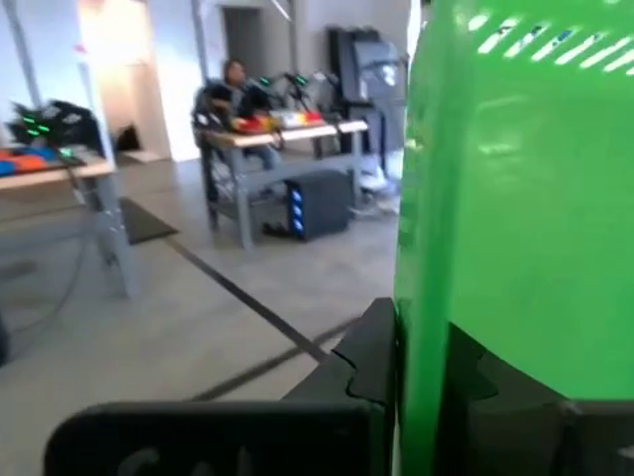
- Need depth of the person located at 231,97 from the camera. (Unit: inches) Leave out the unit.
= 138.9
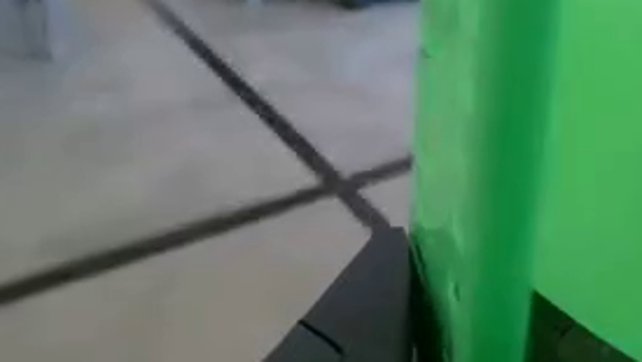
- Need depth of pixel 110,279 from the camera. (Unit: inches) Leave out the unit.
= 76.2
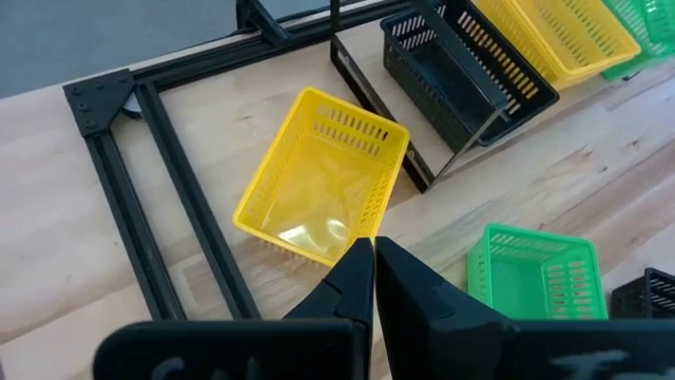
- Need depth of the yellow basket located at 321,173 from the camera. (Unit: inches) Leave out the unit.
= 14.2
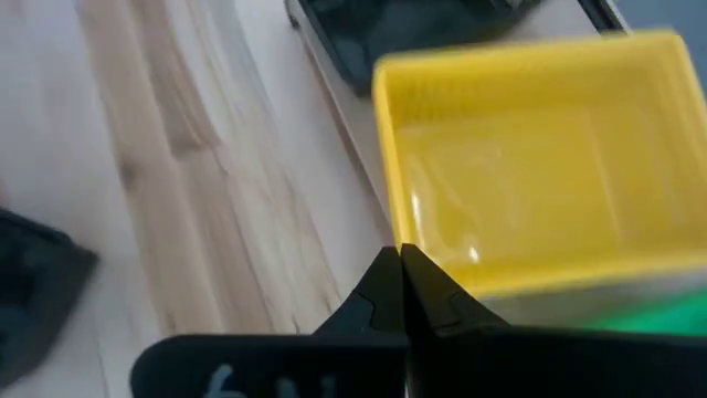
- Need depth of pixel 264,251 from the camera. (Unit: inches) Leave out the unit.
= 10.7
